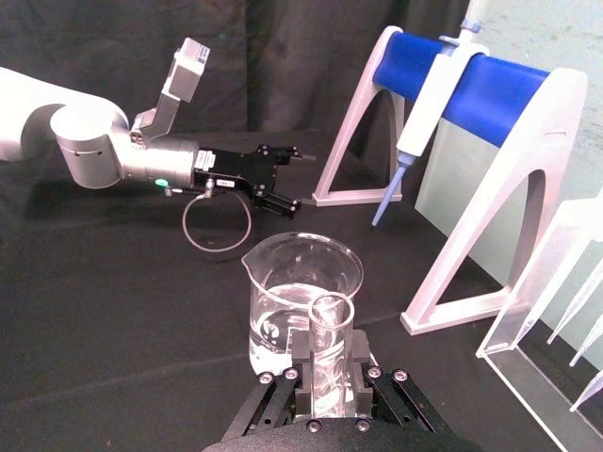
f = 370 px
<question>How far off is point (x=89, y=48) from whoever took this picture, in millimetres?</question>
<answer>703 millimetres from the camera.</answer>
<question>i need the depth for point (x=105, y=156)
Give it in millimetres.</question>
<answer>Point (x=105, y=156) sits about 414 millimetres away.</answer>
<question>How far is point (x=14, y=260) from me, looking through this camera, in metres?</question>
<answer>The camera is 0.441 metres from point (x=14, y=260).</answer>
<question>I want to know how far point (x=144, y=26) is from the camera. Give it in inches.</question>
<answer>Depth: 27.9 inches.</answer>
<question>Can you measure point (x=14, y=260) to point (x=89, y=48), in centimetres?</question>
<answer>About 46.7 centimetres apart.</answer>
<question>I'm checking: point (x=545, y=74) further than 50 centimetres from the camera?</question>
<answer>no</answer>
